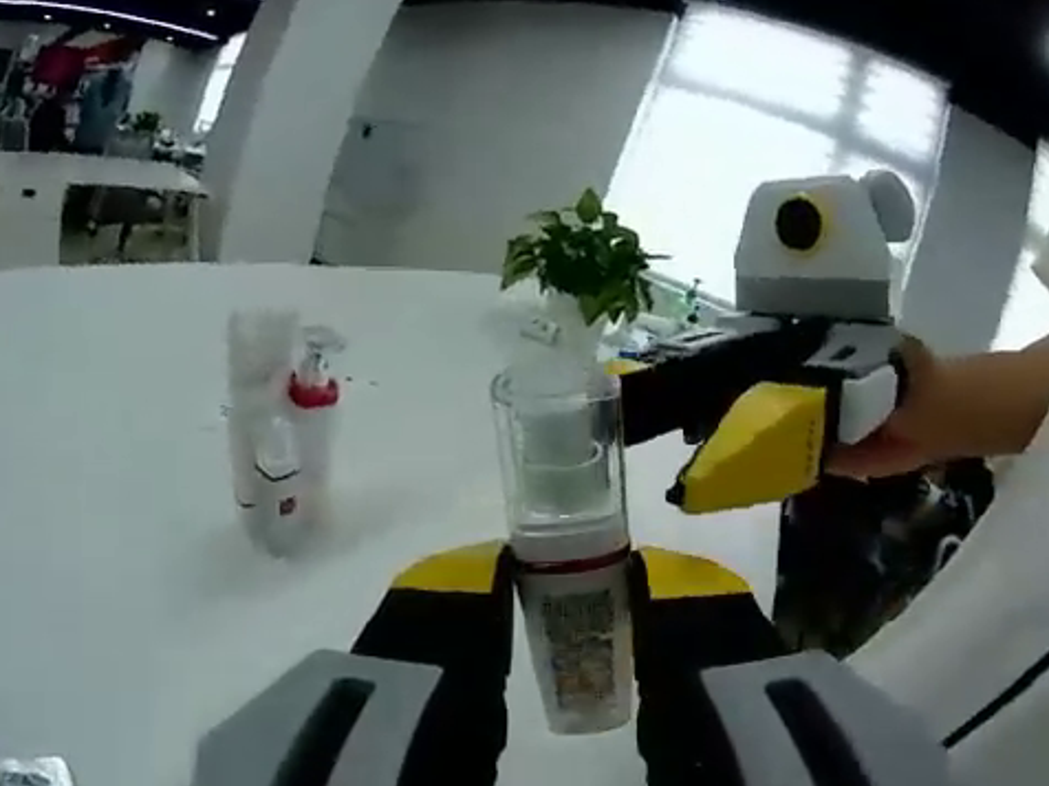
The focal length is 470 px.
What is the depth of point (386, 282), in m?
1.163
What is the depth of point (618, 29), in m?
2.432
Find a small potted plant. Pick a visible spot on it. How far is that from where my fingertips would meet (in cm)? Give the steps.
Where the fingertips would meet: pixel (554, 513), depth ≈ 12.4 cm
Small potted plant: pixel (589, 260), depth ≈ 105.4 cm
Forward = object depth − fingertip depth = 105.4 − 12.4 = 93.0 cm
Right of the fingertips ≈ 6.2 cm
Down from the fingertips ≈ -21.7 cm
Total distance = √(forward² + right² + down²) = √(93.0² + 6.2² + (-21.7)²) = 95.7 cm
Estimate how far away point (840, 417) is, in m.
0.120
